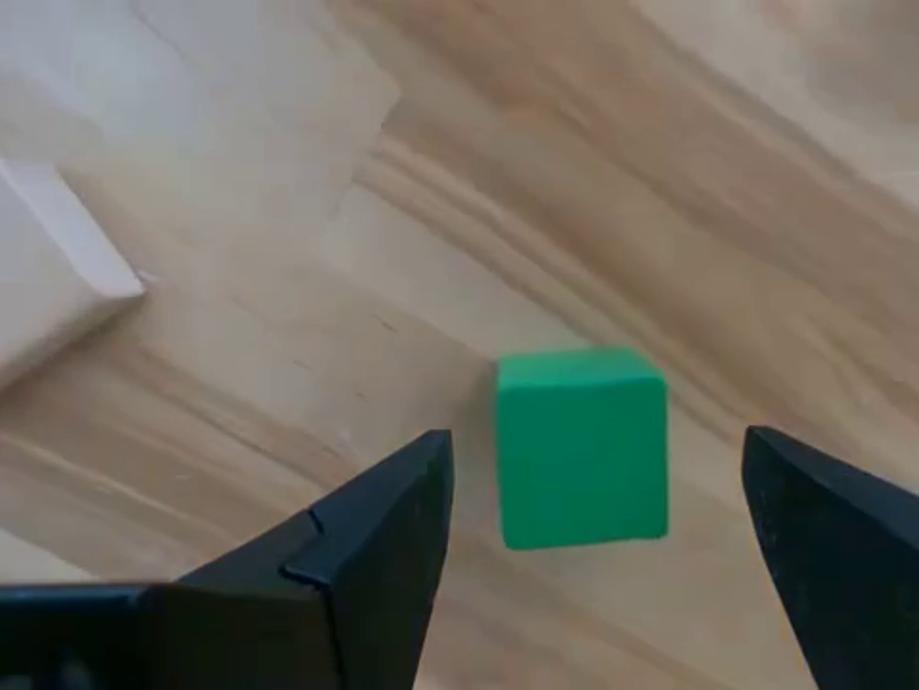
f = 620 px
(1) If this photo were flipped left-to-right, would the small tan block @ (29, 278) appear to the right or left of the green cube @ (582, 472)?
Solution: right
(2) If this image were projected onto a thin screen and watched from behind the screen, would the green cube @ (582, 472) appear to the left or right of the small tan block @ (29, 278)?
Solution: left
